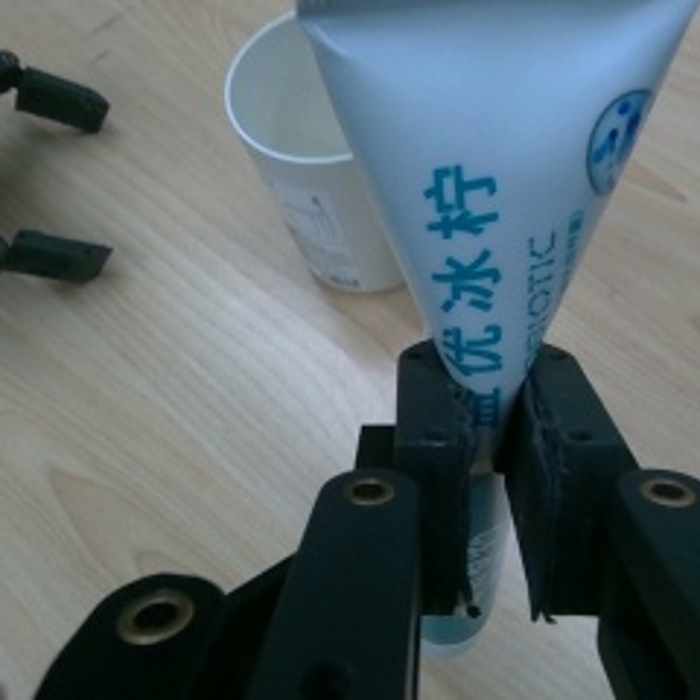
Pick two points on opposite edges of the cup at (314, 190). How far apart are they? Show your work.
Physical span: about 10.5 cm
Edges: (253, 40), (354, 289)
Span in pixels = sqrt((354 - 253)^2 + (289 - 40)^2) = 269 px
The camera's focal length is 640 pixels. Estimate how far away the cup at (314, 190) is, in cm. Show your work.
Depth = focal length * physical span / span in pixels = 640 * 10.5 / 269 = 25.0 cm
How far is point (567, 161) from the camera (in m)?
0.062
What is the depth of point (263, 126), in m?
0.247
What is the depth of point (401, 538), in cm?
6.3
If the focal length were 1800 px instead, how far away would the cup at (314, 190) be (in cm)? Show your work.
Depth = focal length * physical span / span in pixels = 1800 * 10.5 / 269 = 70.3 cm
